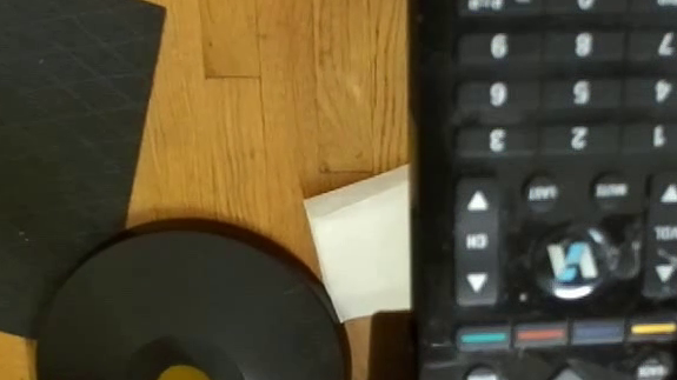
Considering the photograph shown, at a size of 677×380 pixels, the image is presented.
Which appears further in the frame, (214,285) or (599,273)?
(214,285)

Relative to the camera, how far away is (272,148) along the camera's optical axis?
934 mm

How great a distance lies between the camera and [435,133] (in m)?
0.151

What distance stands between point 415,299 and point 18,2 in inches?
34.03

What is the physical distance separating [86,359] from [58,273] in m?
0.102

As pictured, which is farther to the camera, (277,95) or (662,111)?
(277,95)

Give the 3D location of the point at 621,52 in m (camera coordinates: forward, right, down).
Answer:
(0.148, 0.049, -0.024)

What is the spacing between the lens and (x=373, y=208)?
0.928 m

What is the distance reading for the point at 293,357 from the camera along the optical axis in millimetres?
943

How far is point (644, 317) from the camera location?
15.6 centimetres

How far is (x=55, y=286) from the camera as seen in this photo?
0.988m

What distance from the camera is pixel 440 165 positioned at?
152 millimetres

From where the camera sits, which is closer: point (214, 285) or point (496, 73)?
point (496, 73)

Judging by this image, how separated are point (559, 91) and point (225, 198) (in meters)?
0.816

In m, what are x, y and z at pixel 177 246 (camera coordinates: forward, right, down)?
(0.929, -0.170, 0.061)

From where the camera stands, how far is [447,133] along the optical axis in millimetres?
151

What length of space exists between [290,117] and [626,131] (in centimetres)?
78.3

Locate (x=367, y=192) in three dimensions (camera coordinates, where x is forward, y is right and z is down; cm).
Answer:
(92.7, 3.2, 0.3)

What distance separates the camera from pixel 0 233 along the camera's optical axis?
98.2 centimetres

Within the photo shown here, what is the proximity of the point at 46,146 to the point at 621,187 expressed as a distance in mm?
881
